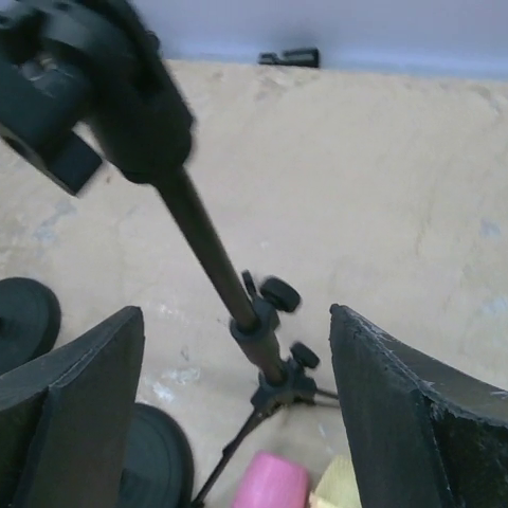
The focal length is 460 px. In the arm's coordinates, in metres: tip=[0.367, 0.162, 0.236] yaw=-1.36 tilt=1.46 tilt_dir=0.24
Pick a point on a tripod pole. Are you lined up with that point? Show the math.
Tripod pole: at (214, 254)
Where the gripper would land if it went straight down: (301, 469)
Gap right in the picture ≈ -0.004 m
Gap up in the picture ≈ 0.026 m
Picture right, in the arm's axes = (cos(yaw), sin(yaw)) = (cos(-1.36), sin(-1.36)) = (0.209, -0.978)
Picture up, in the arm's axes = (-sin(yaw), cos(yaw)) = (0.978, 0.209)
Move = gap right * picture right + gap up * picture up = -0.004 * (0.209, -0.978) + 0.026 * (0.978, 0.209) = (0.025, 0.009) m
Goal = tip + move = (0.367, 0.162) + (0.025, 0.009) = (0.392, 0.171) m
Length of the move = sqrt(0.025^2 + 0.009^2) = 0.027 m
Lined up (within 0.02 m)? 0.027 >= 0.02, so no
